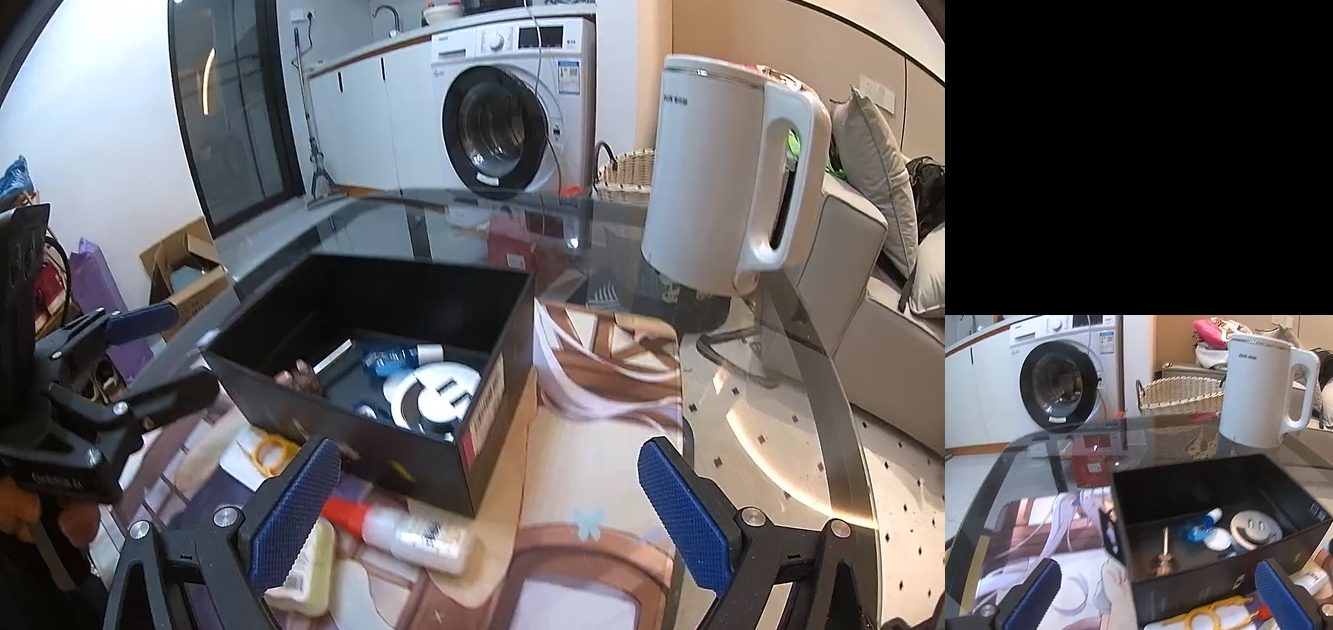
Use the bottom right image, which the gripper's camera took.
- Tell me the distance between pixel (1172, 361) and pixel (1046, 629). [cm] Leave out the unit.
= 160.2
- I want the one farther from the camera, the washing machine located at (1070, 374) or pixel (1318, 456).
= washing machine located at (1070, 374)
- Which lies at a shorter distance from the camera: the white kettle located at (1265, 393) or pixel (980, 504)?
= pixel (980, 504)
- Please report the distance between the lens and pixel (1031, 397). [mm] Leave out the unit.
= 1129
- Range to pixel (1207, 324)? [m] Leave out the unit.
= 1.150
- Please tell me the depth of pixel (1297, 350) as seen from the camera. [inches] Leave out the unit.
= 12.4
